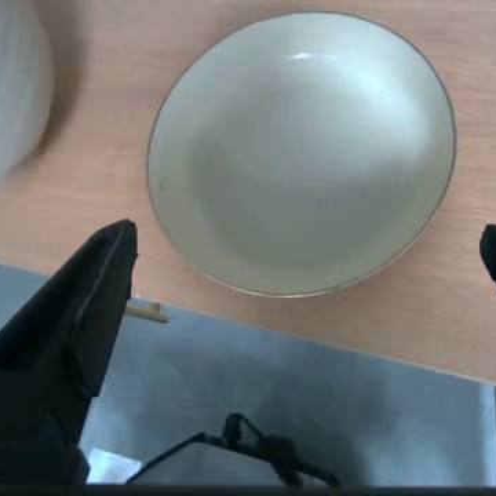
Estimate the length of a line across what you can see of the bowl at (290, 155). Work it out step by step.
Physical size ≈ 13.7 cm
Edges: (148, 155), (453, 155)
Size in the image = 453 - 148 = 305 px
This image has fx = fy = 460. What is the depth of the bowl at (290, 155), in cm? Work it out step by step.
Distance = focal length · physical size / size in the image = 460 · 13.7 / 305 = 20.7 cm
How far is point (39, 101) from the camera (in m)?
0.215
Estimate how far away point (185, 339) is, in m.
1.026
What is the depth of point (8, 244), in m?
0.229
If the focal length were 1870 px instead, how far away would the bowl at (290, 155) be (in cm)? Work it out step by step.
Distance = focal length · physical size / size in the image = 1870 · 13.7 / 305 = 84.0 cm
